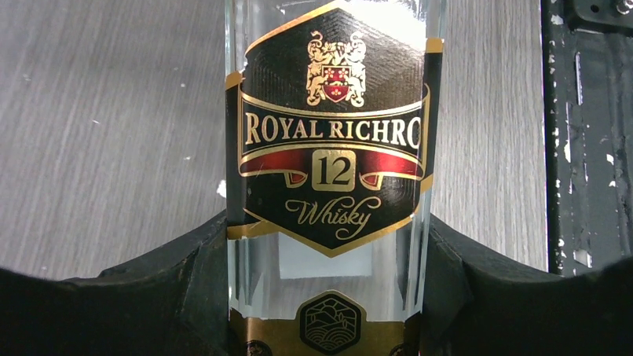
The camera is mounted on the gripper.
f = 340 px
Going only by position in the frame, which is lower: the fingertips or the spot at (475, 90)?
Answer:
In the frame, the fingertips appear lower than the spot at (475, 90).
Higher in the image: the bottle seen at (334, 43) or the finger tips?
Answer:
In the image, the bottle seen at (334, 43) appears higher than the finger tips.
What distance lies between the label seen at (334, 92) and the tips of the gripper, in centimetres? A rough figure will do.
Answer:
About 7 cm straight-line.
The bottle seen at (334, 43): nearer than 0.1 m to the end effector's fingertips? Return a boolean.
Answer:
true
